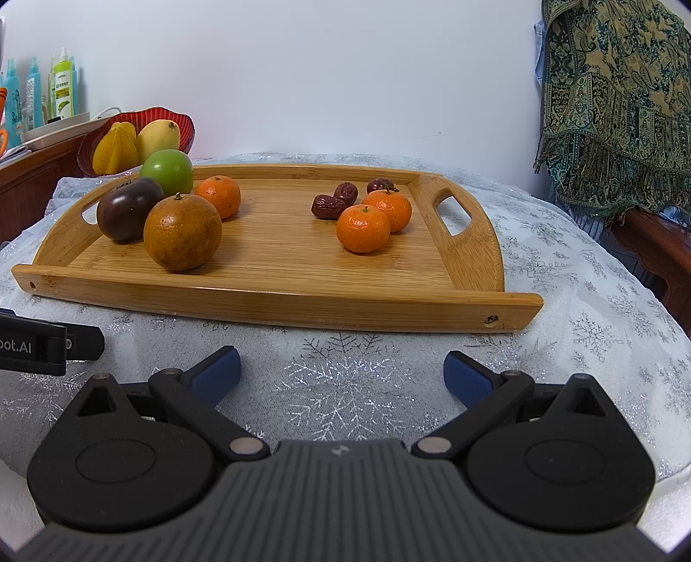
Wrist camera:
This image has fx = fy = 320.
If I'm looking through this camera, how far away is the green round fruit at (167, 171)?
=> Roughly 26.7 cm
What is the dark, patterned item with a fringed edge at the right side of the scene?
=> It is a fringed cloth resembling a shawl.
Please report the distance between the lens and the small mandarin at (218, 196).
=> Roughly 25.1 cm
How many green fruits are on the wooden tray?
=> One green fruit
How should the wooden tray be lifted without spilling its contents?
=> Hold both handles and keep it level.
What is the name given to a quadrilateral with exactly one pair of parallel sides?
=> Such a quadrilateral is called a trapezoid, or a trapezium in British usage.
